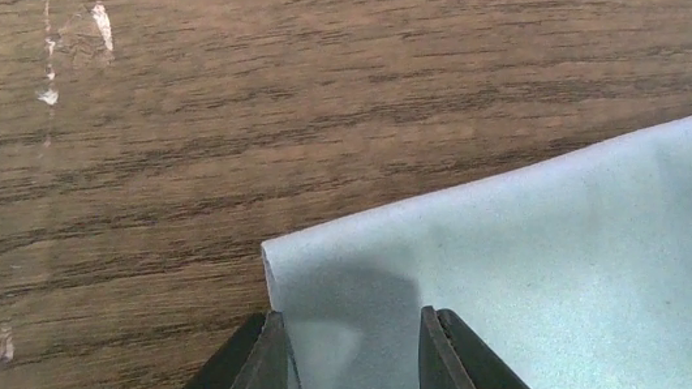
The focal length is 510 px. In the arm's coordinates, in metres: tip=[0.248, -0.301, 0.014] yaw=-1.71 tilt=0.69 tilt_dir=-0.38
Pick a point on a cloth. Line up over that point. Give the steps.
Cloth: pixel (596, 261)
Going straight down, the gripper lands at: (352, 339)
Gap right in the picture ≈ 0.053 m
Gap up in the picture ≈ 0.013 m
Picture right, in the arm's axes = (cos(yaw), sin(yaw)) = (cos(-1.71), sin(-1.71)) = (-0.139, -0.990)
Picture up, in the arm's axes = (-sin(yaw), cos(yaw)) = (0.990, -0.139)
Move = gap right × picture right + gap up × picture up = 0.053 × (-0.139, -0.990) + 0.013 × (0.990, -0.139) = (0.006, -0.054) m
Target = tip + move = (0.248, -0.301) + (0.006, -0.054) = (0.254, -0.355) m
Length of the move = √(0.006² + (-0.054)²) = 0.054 m
Lined up to begin with (within 0.02 m)? 0.054 ≥ 0.02, so no
